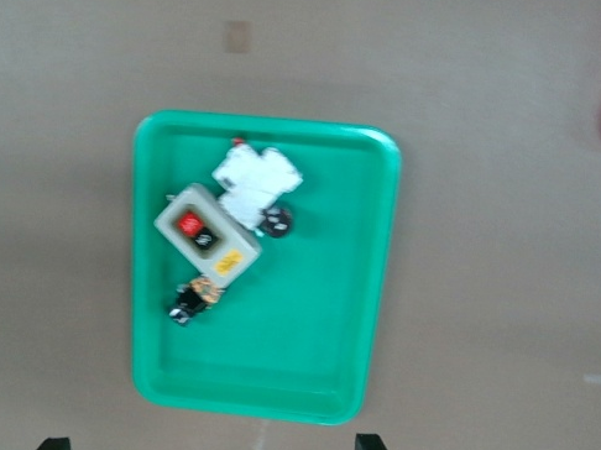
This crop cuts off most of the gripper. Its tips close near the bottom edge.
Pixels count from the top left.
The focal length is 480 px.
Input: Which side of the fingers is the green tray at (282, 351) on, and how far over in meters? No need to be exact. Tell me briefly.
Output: For the green tray: 0.05 m to the right.
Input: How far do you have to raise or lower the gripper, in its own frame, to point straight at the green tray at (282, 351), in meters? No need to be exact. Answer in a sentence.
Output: It's 0.07 m down.
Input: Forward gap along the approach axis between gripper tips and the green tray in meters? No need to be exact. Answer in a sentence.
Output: It's 0.39 m.
